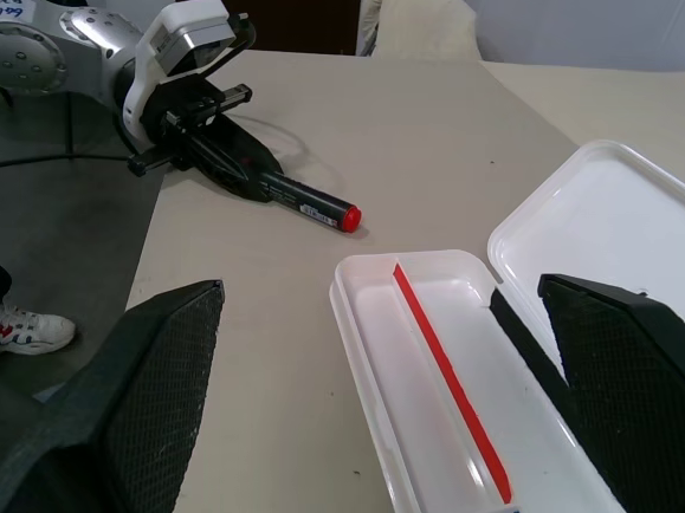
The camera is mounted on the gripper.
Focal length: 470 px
<question>Find out if the case tray at pixel (372, 330) is farther than 200 mm from the camera</question>
<answer>yep</answer>
<question>Find out if pixel (631, 324) is farther than 30 mm from the camera</question>
<answer>yep</answer>
<question>Find out if pixel (12, 348) is farther than 700 mm from the camera</question>
<answer>yep</answer>
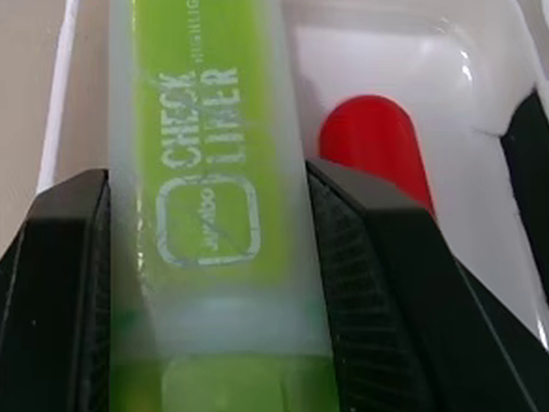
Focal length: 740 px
<question>Find out if pixel (499, 180) is farther than 95 mm from the camera</question>
<answer>yep</answer>
<question>Find out if the green marker at pixel (205, 143) is farther than 230 mm from the camera</question>
<answer>nope</answer>
<question>Find out if pixel (433, 321) is farther than 100 mm from the camera</question>
<answer>nope</answer>
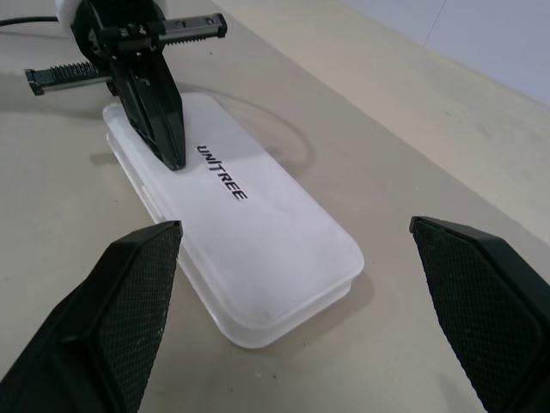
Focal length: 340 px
<question>Find out if the case at pixel (276, 250) is farther than 90 mm from the camera</question>
<answer>yep</answer>
<question>Find out if pixel (204, 121) is farther than 100 mm from the camera</question>
<answer>yep</answer>
<question>Find out if pixel (192, 134) is farther than 400 mm from the camera</question>
<answer>nope</answer>
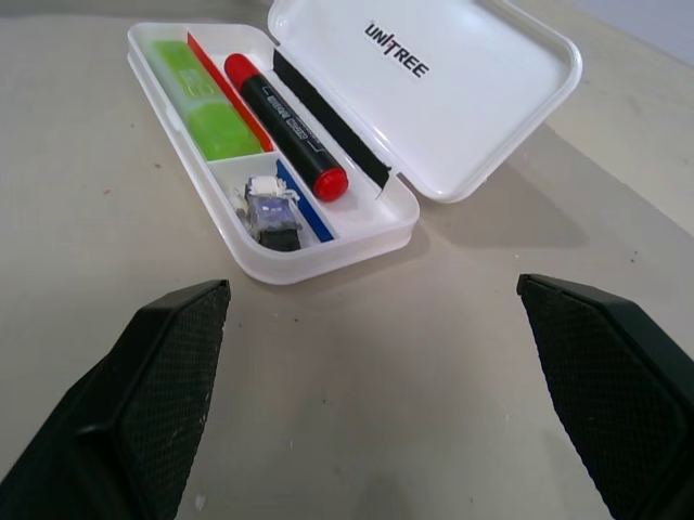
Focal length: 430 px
<question>Find out if pixel (260, 224) is farther than 71 mm from the camera</question>
<answer>yep</answer>
<question>Find out if the thin red divider at pixel (228, 93) is farther than 140 mm from the camera</question>
<answer>yep</answer>
<question>Find out if pixel (195, 326) is farther than 39 mm from the camera</question>
<answer>yep</answer>
